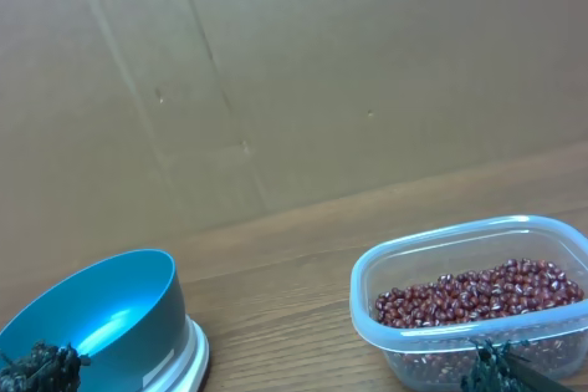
Question: If a hook dragged the blue bowl at (112,311) horizontally until it reached the nearer side edge of the picture, would it move right or left?
Answer: Left.

Question: Which vertical edge of the picture, right or left, is nearest to the blue bowl at (112,311)?
Answer: Left.

